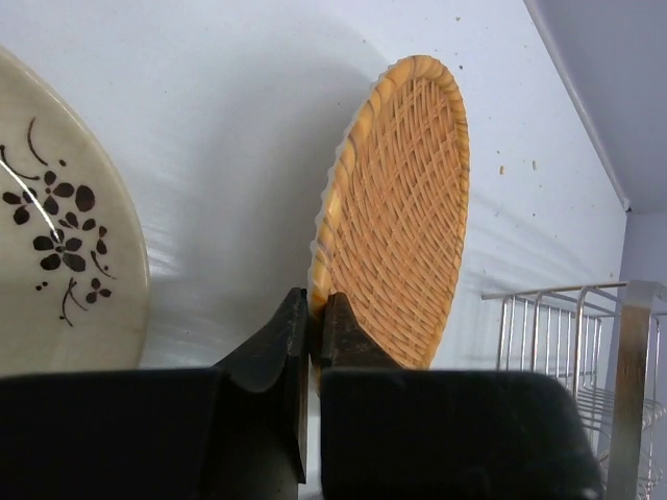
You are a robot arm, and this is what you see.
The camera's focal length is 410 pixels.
camera-to-point (532,196) distance = 387 millimetres
point (115,202)-to-point (503,278) depth gap = 226 millimetres
camera range to the orange plate at (400,208) = 211 millimetres
depth gap point (465,144) vs point (464,483) = 220 millimetres
point (536,273) depth from viewpoint = 397 millimetres
Euclidean distance the orange plate at (400,208) to point (225,99) = 99 millimetres
